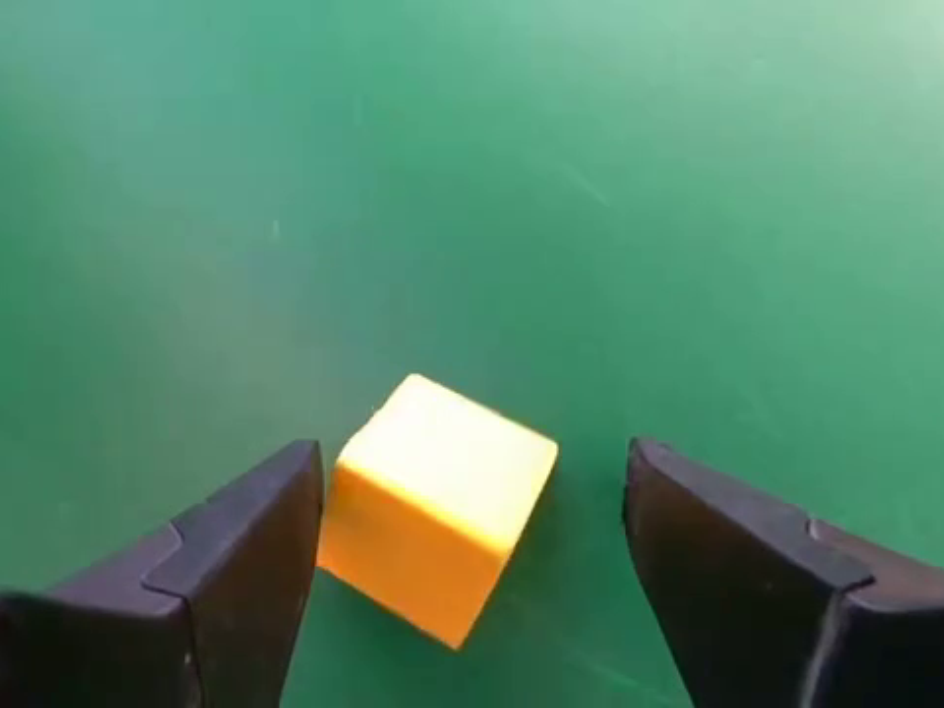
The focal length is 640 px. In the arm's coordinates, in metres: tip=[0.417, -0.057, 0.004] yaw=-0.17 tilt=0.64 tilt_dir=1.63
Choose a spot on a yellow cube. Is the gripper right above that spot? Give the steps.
Yellow cube: at (435, 506)
Where the gripper would land: (479, 465)
Error right in the image ~ -0.005 m
Error up in the image ~ -0.007 m
Image right, in the arm's axes = (cos(yaw), sin(yaw)) = (cos(-0.17), sin(-0.17)) = (0.986, -0.169)
Image up, in the arm's axes = (-sin(yaw), cos(yaw)) = (0.169, 0.986)
Move = error right * image right + error up * image up = -0.005 * (0.986, -0.169) + (-0.007) * (0.169, 0.986) = (-0.006, -0.006) m
Goal = tip + move = (0.417, -0.057) + (-0.006, -0.006) = (0.411, -0.063) m
Length of the move = sqrt((-0.006)**2 + (-0.006)**2) = 0.008 m
Lined up (within 0.02 m)? 0.008 < 0.02, so yes
